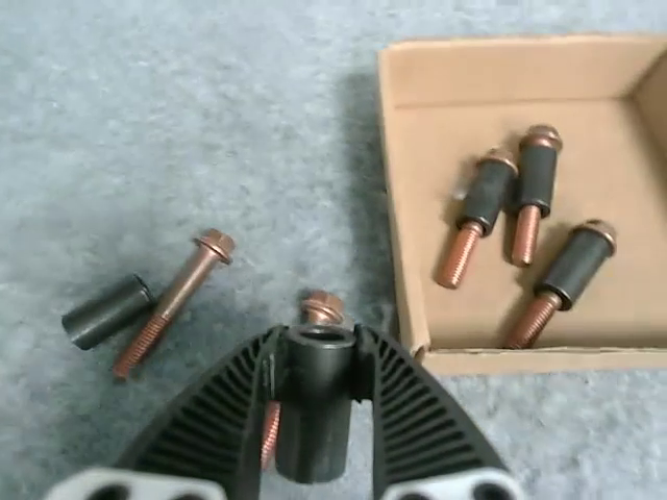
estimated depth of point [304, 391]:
10.9 centimeters
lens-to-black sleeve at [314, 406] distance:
10.9 centimeters
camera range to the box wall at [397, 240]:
18.8 centimeters
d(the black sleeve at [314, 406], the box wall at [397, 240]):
9.3 centimeters
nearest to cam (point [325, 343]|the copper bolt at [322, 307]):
point [325, 343]
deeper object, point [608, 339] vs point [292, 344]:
point [608, 339]
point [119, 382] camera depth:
19.5 centimeters
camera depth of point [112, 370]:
19.6 centimeters
